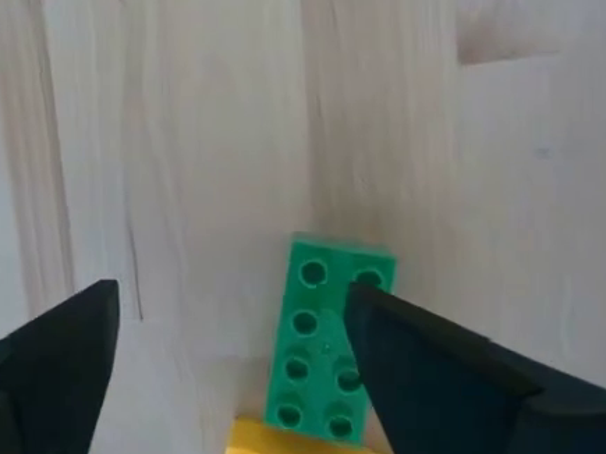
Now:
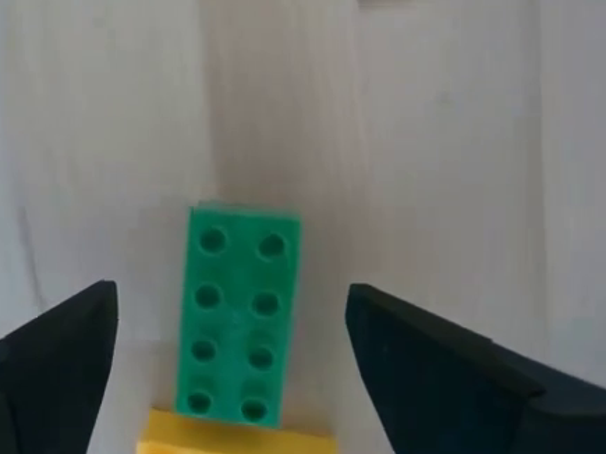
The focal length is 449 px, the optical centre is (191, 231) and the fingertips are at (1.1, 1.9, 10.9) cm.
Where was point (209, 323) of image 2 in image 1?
[304, 347]
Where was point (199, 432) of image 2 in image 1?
[283, 443]
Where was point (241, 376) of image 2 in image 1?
[329, 396]
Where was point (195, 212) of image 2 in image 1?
[297, 244]
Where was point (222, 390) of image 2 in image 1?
[310, 407]
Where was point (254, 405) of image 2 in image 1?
[341, 423]
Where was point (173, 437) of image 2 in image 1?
[259, 446]
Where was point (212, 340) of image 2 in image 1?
[305, 362]
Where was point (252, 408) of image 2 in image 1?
[339, 426]
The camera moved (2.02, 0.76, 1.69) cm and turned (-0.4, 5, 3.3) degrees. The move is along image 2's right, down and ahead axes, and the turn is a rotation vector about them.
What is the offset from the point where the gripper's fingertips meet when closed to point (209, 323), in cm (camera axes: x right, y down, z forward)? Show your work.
In image 1: (304, 347)
Lens distortion: small
Corrected for the turn = (304, 347) rotated by (0.4, -5, -3.3) degrees = (269, 336)
Parallax in x = 269 - 209 = 60 px
Pixels from centre = 269 - 191 = 78 px
Depth = (focal length * move right - pixels from centre * move ahead) / parallax = (449 * 2.02 - 78 * 1.69) / 60 = (906.98 - 131.82) / 60 = 775.16 / 60 = 12.9 cm
Right of the camera = (x - centre x) * depth / focal length = (209 - 191) * 12.9 / 449 = 0.5 cm
Down from the camera = (y - centre y) * depth / focal length = (323 - 231) * 12.9 / 449 = 2.6 cm
From the fingertips = (right, down, depth) - fingertips = (0.5, 2.6, 12.9) - (1.1, 1.9, 10.9) = (-0.6, 0.7, 2.0) cm
Is that point where the fingertips would close? no
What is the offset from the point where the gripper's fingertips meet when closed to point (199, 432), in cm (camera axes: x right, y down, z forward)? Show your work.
In image 1: (283, 443)
Lens distortion: small
Corrected for the turn = (283, 443) rotated by (0.4, -5, -3.3) degrees = (254, 432)
Parallax in x = 254 - 199 = 55 px
Pixels from centre = 254 - 191 = 63 px
Depth = (focal length * move right - pixels from centre * move ahead) / parallax = (449 * 2.02 - 63 * 1.69) / 55 = (906.98 - 106.47) / 55 = 800.51 / 55 = 14.6 cm
Right of the camera = (x - centre x) * depth / focal length = (199 - 191) * 14.6 / 449 = 0.3 cm
Down from the camera = (y - centre y) * depth / focal length = (432 - 231) * 14.6 / 449 = 6.5 cm
From the fingertips = (right, down, depth) - fingertips = (0.3, 6.5, 14.6) - (1.1, 1.9, 10.9) = (-0.8, 4.6, 3.7) cm
Is that point where the fingertips would close? no
